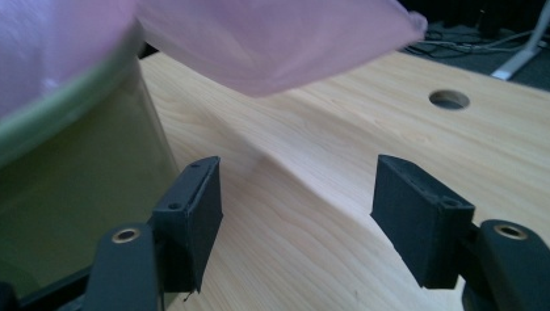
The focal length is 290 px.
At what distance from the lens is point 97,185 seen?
0.170 metres

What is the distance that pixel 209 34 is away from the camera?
0.745 ft

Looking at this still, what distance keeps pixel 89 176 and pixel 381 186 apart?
158 mm

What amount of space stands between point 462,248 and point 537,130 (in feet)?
1.205

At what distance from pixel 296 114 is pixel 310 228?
0.183m

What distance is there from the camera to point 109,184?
0.580 ft

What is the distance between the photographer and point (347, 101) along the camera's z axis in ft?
1.356

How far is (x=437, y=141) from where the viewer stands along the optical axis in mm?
335

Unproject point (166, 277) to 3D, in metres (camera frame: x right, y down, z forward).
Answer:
(-0.027, 0.031, 0.071)

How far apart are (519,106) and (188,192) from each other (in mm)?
442

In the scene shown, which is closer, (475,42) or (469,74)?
(469,74)

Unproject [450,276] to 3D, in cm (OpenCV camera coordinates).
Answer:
(4.6, 3.1, 7.3)

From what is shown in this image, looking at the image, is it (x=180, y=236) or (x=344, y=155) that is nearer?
(x=180, y=236)

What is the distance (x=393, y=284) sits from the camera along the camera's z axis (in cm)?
23.2

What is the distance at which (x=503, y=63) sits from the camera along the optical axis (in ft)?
5.050

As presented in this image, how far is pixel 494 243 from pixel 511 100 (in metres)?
0.413

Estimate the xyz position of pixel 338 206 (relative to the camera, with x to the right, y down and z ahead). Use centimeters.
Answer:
(6.4, 5.2, 29.0)

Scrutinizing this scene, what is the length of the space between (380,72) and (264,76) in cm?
26.2

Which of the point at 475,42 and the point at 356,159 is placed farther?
the point at 475,42

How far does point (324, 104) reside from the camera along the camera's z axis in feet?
1.362

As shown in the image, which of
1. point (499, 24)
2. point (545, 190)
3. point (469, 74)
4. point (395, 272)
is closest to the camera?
point (395, 272)

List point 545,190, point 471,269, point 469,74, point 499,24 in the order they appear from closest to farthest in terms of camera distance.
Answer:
point 471,269
point 545,190
point 469,74
point 499,24

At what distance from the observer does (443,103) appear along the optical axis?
15.16 inches
